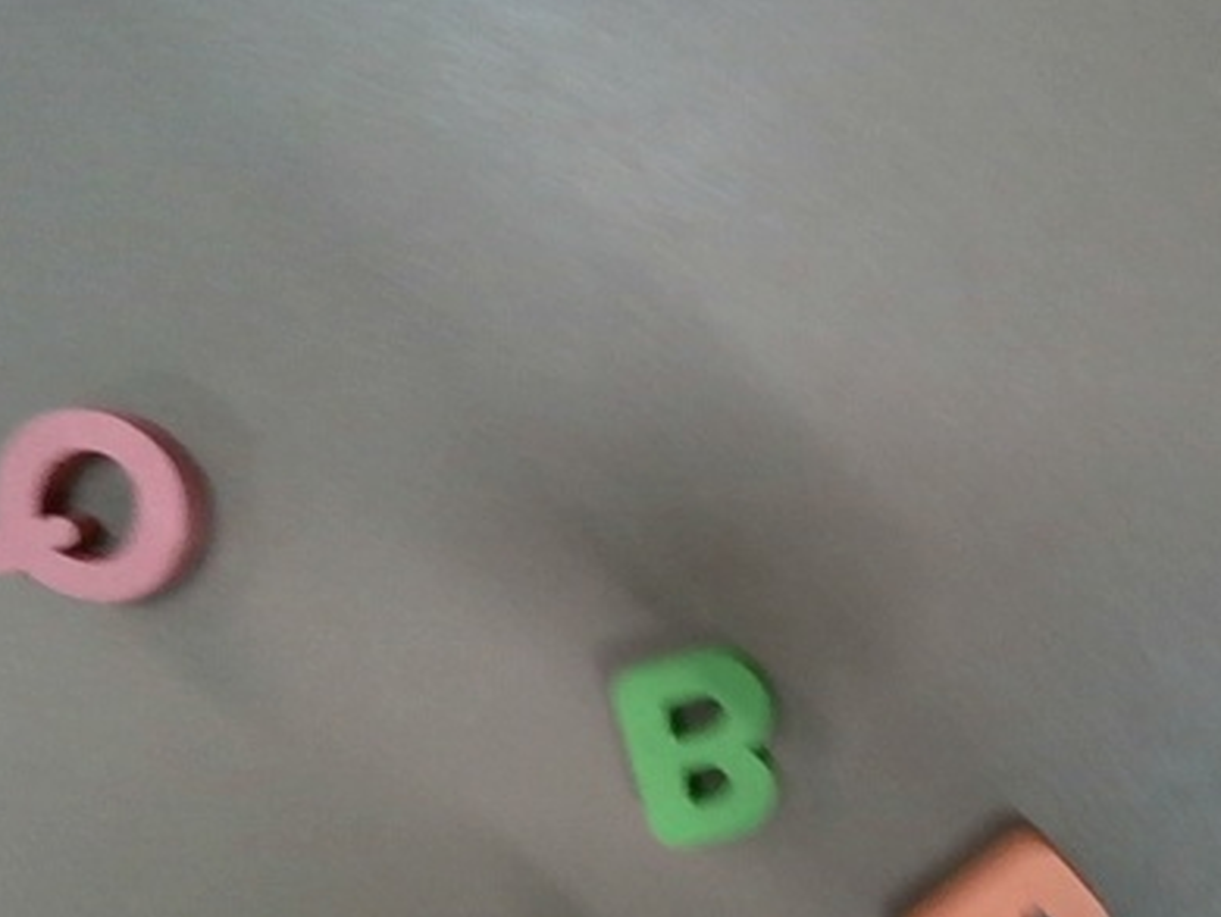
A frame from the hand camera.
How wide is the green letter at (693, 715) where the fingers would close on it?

That'd be about 0.9 inches.

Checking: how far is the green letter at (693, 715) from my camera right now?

Estimated at 8.1 inches.

